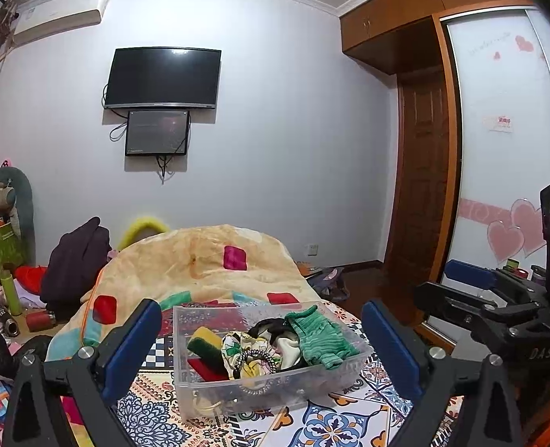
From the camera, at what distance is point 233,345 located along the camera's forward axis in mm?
279

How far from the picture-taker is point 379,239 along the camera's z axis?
2389mm

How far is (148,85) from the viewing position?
46.40 inches

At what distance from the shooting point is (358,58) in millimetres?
1792

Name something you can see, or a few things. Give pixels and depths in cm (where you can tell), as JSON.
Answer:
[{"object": "wardrobe", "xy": [506, 155]}, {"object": "clear plastic bin", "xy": [222, 391]}, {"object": "green knitted cloth", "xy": [317, 342], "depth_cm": 26.3}, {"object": "yellow-green sponge", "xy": [205, 342], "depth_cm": 27.3}, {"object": "folded beige blanket", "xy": [199, 269], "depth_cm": 75.0}, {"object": "dark garment", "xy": [73, 262], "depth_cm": 60.8}]

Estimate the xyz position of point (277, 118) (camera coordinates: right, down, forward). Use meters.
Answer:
(0.022, -0.768, 1.653)

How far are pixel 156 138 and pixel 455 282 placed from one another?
6.362ft

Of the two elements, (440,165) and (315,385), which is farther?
(440,165)

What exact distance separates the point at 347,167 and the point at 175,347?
2.016 meters

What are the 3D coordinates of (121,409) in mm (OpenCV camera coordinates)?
(-190, 233, 189)

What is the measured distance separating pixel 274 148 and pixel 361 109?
97.2 cm

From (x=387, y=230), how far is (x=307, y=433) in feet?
7.830

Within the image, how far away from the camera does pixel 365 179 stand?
2118mm

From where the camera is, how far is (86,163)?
1.181m

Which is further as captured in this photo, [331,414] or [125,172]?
[125,172]

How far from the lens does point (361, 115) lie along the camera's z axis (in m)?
1.956

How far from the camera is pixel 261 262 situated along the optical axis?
0.878 metres

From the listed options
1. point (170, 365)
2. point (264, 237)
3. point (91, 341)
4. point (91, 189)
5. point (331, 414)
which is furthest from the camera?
point (91, 189)
